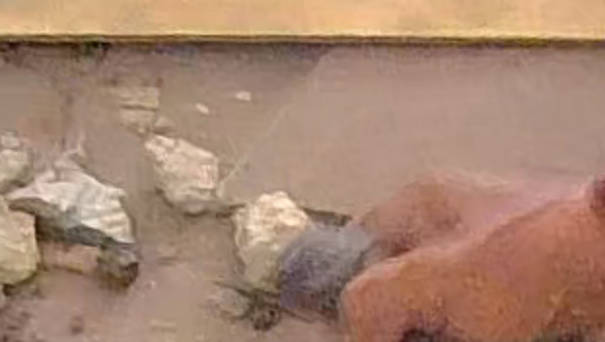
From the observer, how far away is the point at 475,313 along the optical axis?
1.231ft

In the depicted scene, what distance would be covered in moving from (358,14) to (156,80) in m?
0.096

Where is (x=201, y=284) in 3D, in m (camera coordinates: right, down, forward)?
(-0.041, 0.046, 0.476)

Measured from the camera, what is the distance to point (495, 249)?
37.1 centimetres

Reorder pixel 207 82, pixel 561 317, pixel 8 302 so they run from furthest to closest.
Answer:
pixel 207 82, pixel 8 302, pixel 561 317

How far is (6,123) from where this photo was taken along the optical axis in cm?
51.6

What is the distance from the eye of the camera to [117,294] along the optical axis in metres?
0.472

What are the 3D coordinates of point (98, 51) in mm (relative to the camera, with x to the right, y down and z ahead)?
(-93, -54, 536)

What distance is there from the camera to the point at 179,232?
483 mm

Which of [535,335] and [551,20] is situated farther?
[551,20]

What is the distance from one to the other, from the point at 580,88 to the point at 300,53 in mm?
127

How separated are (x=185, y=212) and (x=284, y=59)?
0.092 metres

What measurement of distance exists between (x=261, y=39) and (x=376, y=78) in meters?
0.055

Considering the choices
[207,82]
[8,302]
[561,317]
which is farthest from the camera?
[207,82]

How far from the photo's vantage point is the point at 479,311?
37.5 cm

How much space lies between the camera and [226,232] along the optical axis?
0.484 m

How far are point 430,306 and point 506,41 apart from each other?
0.650 feet

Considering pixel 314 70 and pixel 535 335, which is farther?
pixel 314 70

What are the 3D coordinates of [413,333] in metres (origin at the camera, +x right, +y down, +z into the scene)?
(0.036, 0.052, 0.385)

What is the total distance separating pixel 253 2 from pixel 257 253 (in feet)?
0.431

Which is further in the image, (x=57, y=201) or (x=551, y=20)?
(x=551, y=20)

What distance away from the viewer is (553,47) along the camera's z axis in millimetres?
538

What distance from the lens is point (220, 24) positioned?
0.534 meters
